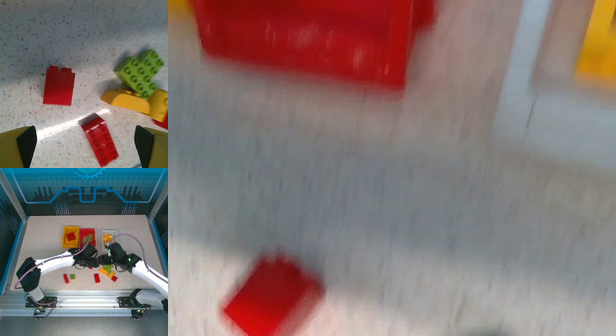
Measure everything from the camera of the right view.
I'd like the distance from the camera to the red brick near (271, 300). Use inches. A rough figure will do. Its depth is about 9 in.
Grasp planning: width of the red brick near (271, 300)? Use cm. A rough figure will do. 4 cm wide.
